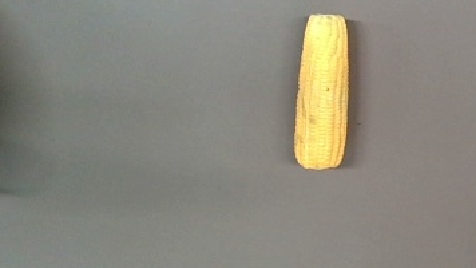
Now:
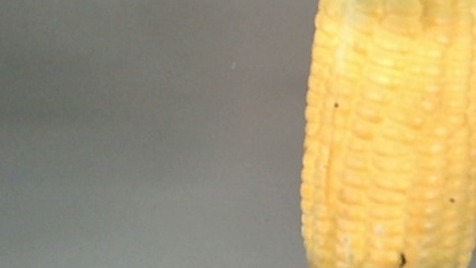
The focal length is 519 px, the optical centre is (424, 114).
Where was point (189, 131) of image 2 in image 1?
[199, 134]
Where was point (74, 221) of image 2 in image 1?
[124, 193]
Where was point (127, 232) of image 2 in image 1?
[154, 205]
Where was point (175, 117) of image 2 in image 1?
[192, 124]
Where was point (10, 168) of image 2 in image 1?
[97, 151]
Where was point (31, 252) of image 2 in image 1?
[96, 214]
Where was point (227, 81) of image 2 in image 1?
[224, 102]
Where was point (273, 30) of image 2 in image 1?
[252, 71]
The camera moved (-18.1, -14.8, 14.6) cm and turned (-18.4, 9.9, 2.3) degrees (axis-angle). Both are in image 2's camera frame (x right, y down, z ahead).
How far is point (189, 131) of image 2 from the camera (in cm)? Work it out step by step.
Same point in image 1: (199, 134)
Lens distortion: small
Without the rotation = (199, 134) rotated by (18.4, -9.9, -2.3) degrees = (68, -31)
Shift in y = -31 - 131 = -162 px
Pixels from centre = -31 - 114 = -145 px
Depth = (focal length * move down - pixels from centre * move ahead) / shift = (519 * (-14.8) - (-145) * 14.6) / (-162) = (-7681.2 - (-2117)) / (-162) = -5564.2 / (-162) = 34.3 cm
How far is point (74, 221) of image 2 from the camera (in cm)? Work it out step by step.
Same point in image 1: (124, 193)
Lens distortion: too large to triangulate
Estimated depth: about 36.1 cm
